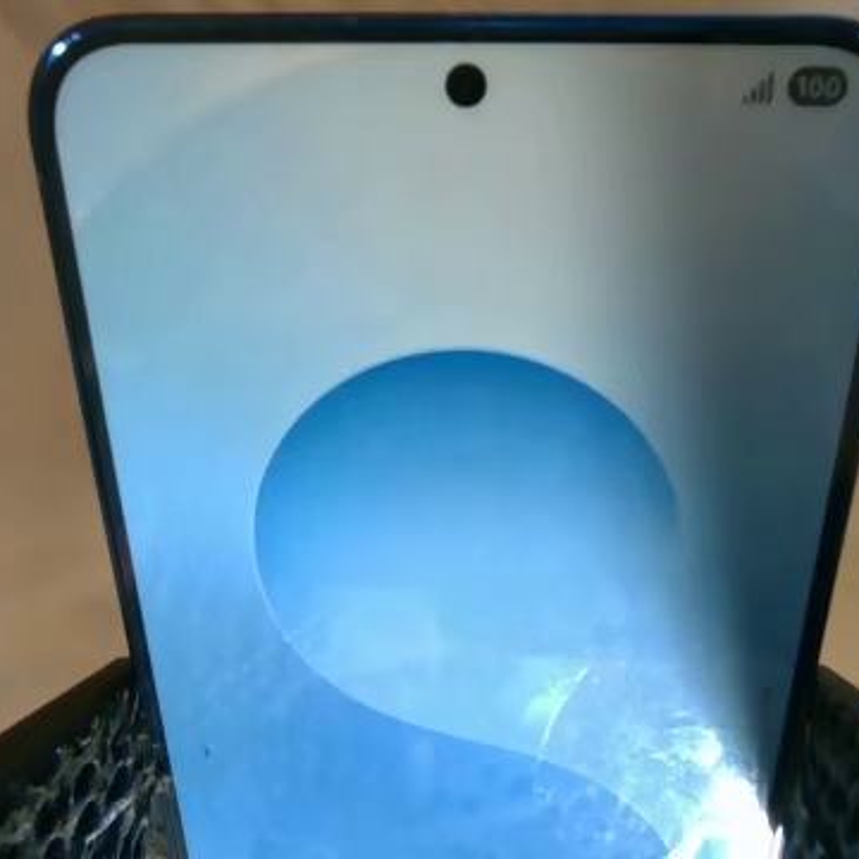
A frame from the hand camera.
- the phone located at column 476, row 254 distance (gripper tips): 55 mm
